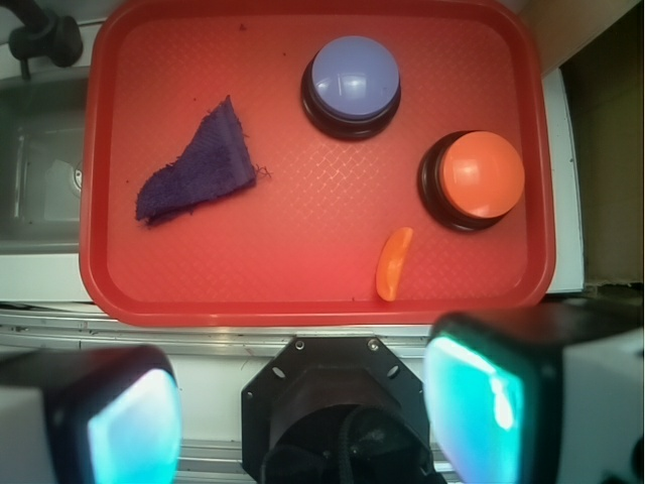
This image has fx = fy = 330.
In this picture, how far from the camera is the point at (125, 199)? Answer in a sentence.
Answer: The point at (125, 199) has a depth from the camera of 288 mm.
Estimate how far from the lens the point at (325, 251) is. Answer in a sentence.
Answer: Judging by eye, the point at (325, 251) is 291 mm from the camera.
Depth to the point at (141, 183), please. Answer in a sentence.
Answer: The estimated depth of the point at (141, 183) from the camera is 290 mm.
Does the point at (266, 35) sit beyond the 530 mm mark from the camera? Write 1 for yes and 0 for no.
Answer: 0
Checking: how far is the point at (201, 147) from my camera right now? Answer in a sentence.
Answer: The camera is separated from the point at (201, 147) by 279 mm.
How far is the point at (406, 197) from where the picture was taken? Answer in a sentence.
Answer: The point at (406, 197) sits 296 mm from the camera.
